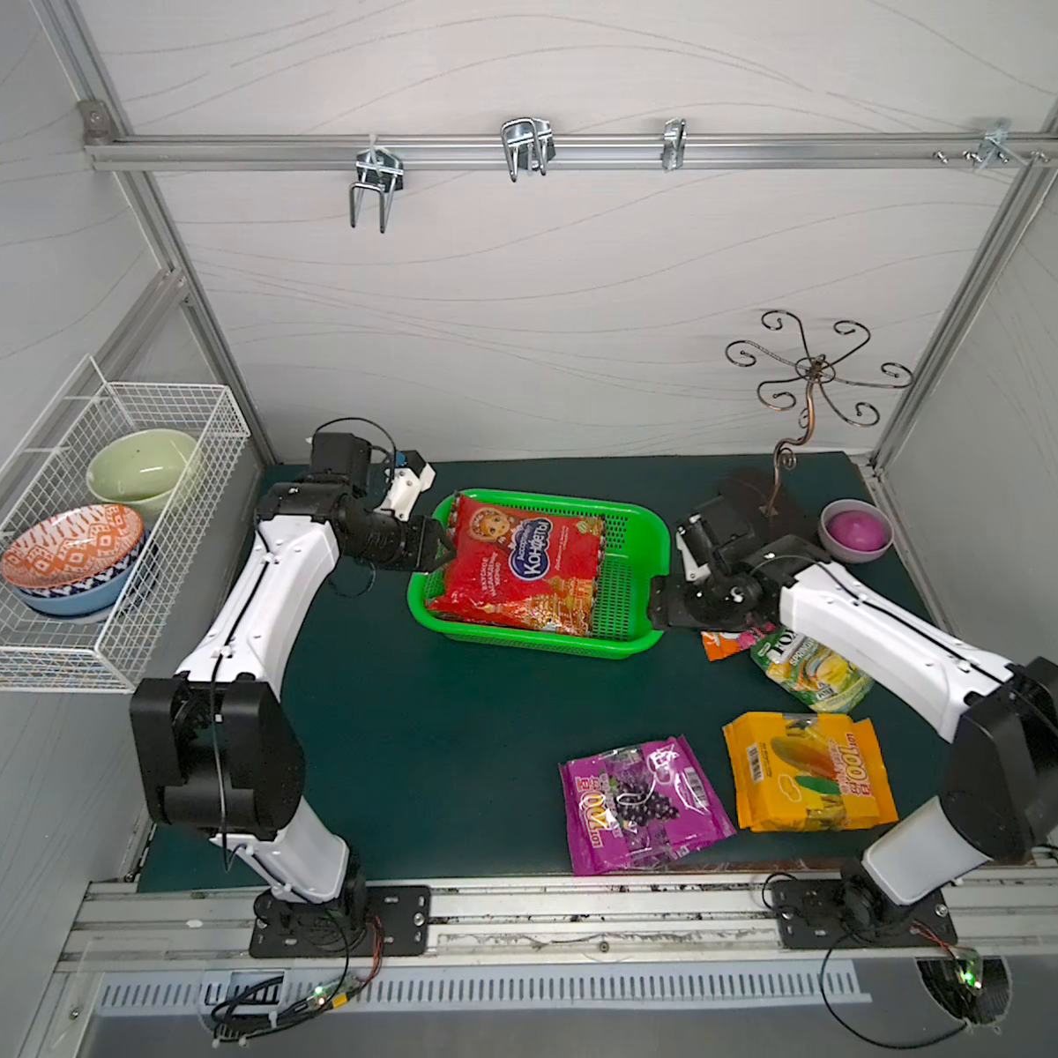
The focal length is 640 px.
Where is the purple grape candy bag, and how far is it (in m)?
(644, 805), 0.785 m
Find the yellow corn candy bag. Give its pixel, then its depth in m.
(793, 771), 0.810 m
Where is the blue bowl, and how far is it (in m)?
(96, 593), 0.579 m
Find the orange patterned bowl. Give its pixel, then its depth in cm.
(70, 546), 64.8 cm
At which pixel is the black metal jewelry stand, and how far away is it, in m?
(815, 372), 0.912 m
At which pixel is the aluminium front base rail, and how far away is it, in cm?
(166, 920), 76.3 cm
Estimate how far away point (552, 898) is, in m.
0.775
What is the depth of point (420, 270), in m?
0.982
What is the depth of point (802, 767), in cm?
81.4
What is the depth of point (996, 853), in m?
0.467
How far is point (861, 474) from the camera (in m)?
1.236
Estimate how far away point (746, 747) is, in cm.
83.4
